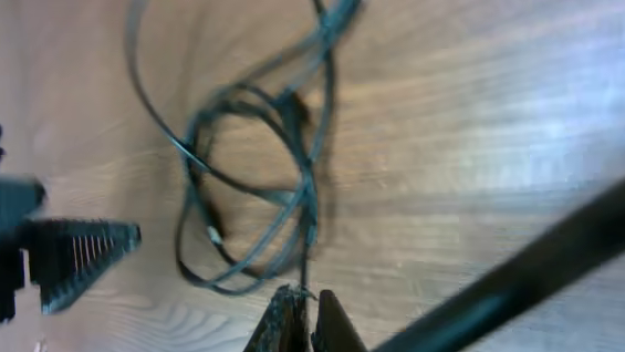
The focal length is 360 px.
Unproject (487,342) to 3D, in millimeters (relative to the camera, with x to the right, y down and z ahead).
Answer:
(85, 81, 172)

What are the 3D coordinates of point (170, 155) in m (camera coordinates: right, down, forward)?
(-0.140, -0.020, 0.354)

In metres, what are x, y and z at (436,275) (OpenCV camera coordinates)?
(0.065, 0.052, 0.187)

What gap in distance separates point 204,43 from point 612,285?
319 millimetres

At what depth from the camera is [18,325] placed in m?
0.668

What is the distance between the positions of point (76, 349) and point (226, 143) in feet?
1.614

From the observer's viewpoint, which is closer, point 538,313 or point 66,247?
point 538,313

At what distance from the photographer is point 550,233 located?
15.4 centimetres

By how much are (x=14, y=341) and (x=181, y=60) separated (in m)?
0.681

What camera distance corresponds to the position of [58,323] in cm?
61.7

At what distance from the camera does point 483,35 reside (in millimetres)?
169

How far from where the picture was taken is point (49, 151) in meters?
0.620

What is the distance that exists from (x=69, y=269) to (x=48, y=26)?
555 millimetres

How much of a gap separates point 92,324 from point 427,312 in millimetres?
512

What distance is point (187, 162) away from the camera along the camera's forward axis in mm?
335

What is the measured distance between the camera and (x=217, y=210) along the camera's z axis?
1.011ft

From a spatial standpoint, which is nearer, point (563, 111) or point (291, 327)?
point (291, 327)

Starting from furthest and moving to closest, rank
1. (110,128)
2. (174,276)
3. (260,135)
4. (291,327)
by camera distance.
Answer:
(110,128) > (174,276) > (260,135) > (291,327)

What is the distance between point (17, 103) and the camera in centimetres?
70.5

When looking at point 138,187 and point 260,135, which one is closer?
point 260,135

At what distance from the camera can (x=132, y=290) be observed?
16.57 inches

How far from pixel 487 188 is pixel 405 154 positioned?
4.5 cm

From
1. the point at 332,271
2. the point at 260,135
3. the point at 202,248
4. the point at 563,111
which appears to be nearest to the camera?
the point at 563,111
